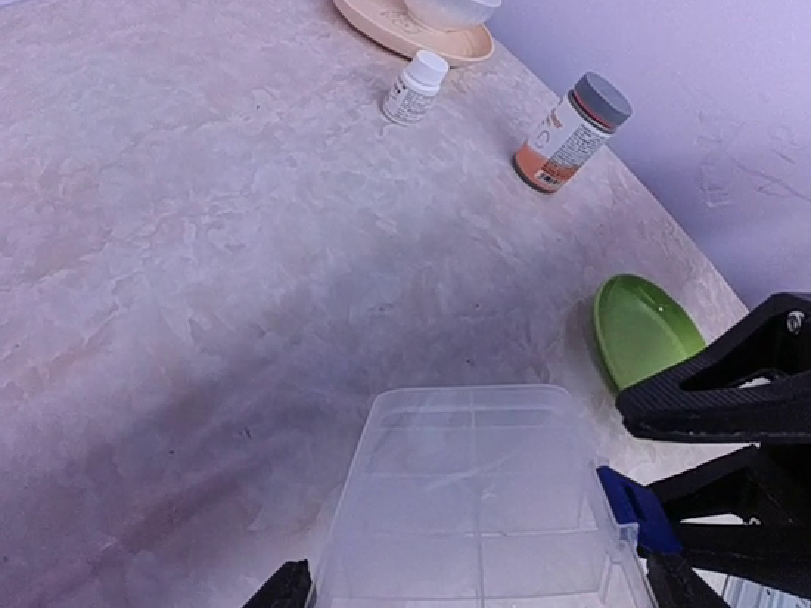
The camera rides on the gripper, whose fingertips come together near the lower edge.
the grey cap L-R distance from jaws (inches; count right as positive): 3.9
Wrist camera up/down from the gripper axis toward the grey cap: up
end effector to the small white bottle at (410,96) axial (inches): 14.0
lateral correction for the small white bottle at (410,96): left
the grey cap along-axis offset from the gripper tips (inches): 14.2
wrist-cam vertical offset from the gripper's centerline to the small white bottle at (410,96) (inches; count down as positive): -3.3
